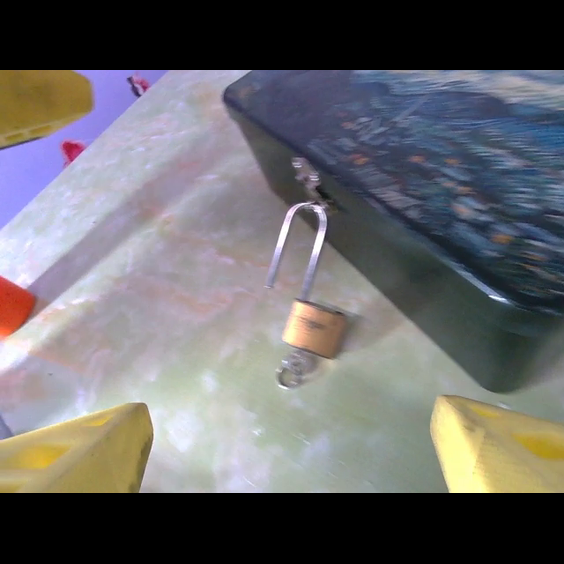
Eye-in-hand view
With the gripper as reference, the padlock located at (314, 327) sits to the right.
